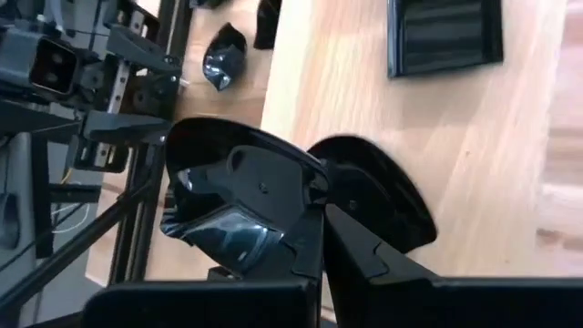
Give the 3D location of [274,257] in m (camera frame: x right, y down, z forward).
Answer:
(-0.004, 0.020, 0.065)

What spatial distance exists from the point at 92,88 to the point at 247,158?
0.878 ft

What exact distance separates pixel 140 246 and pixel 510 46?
0.577 meters

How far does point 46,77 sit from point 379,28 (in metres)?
0.303

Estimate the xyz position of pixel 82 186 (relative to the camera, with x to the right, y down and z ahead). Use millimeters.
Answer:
(-471, 47, 648)

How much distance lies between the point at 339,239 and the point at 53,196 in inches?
31.28

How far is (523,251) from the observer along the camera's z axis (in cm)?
16.4

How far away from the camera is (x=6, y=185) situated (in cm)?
64.1

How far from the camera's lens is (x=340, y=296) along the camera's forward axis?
3.09 inches

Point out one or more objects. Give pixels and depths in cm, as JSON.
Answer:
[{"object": "glossy black plate", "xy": [228, 205], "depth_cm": 12.8}]

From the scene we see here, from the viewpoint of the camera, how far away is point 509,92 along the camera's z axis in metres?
0.174

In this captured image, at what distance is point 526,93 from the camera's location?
0.170 meters

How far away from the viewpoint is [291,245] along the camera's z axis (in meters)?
0.071

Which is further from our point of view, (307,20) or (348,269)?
(307,20)

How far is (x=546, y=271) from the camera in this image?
265 millimetres

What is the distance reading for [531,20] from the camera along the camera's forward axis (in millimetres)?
173

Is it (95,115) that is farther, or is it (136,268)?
(136,268)
